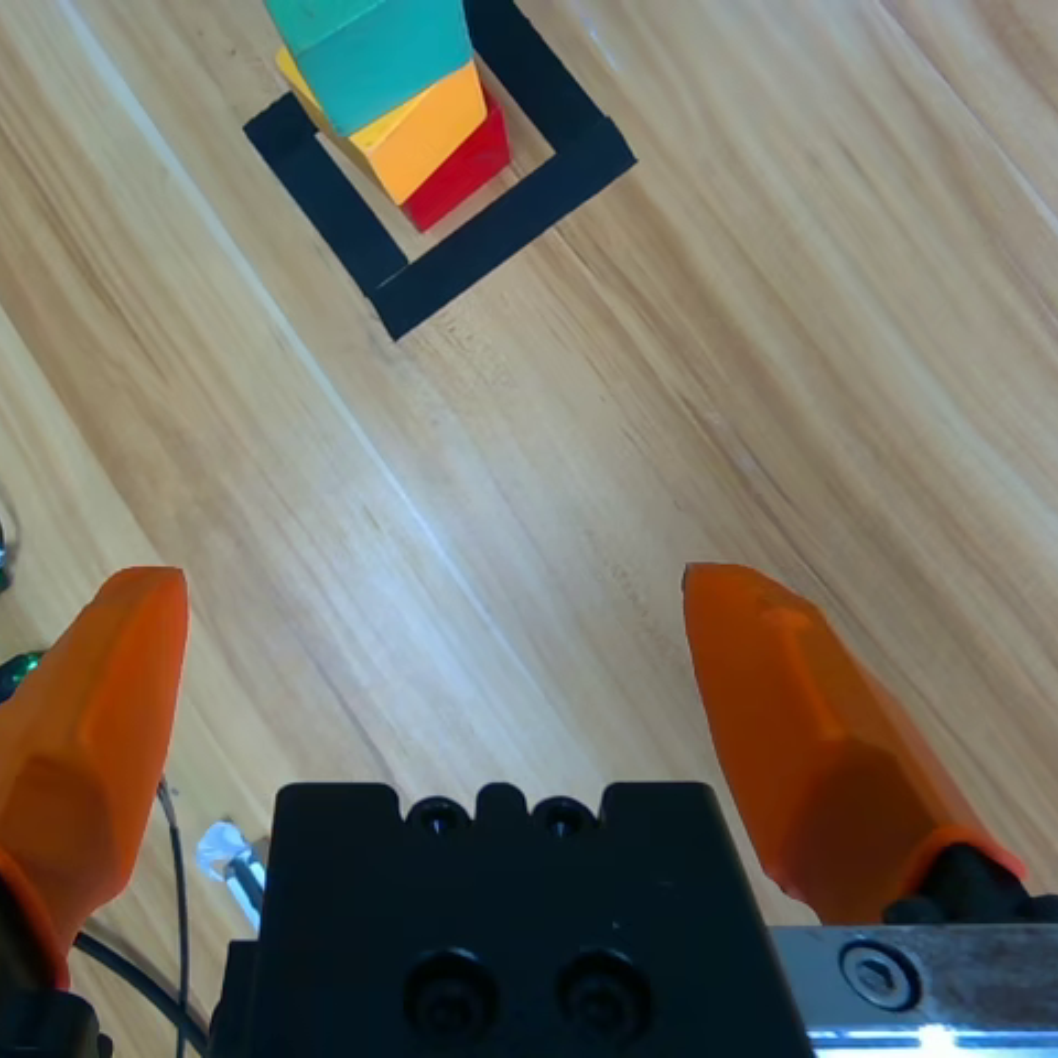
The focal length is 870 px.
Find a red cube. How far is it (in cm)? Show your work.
Location: (483, 153)
Opposite edges: (420, 231), (503, 119)
Span in the image = √((503 - 420)² + (231 - 119)²) = 139 px
Actual span ≈ 4.5 cm
Depth = focal length × actual span / span in the image = 870 × 4.5 / 139 = 28.2 cm
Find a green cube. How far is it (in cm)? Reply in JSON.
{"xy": [366, 54], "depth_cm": 20.1}
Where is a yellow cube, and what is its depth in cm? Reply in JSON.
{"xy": [415, 137], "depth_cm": 23.9}
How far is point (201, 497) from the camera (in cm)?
32.3
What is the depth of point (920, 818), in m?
0.092
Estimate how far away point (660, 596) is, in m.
0.289
